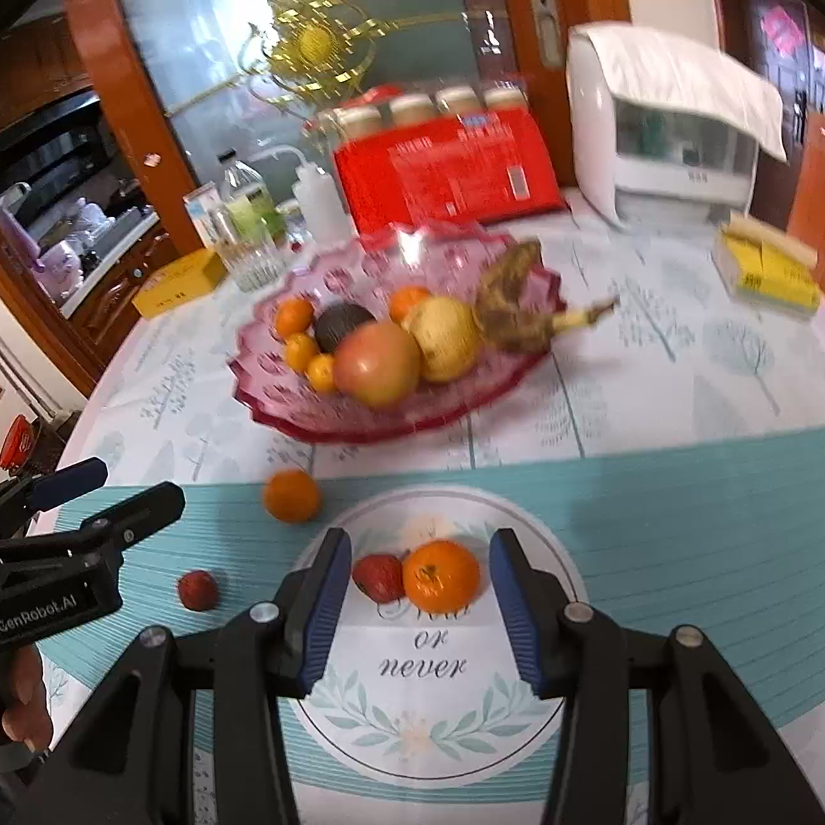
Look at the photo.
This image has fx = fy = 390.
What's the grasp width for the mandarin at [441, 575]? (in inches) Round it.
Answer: That'd be about 2in.
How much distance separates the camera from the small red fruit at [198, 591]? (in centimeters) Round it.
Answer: The camera is 23cm from the small red fruit at [198, 591].
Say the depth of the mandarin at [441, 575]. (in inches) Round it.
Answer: The camera is 8in from the mandarin at [441, 575].
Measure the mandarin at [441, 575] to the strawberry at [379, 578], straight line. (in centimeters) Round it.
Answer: Roughly 4cm.
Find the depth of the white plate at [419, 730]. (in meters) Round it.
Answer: I'd say 0.18m.
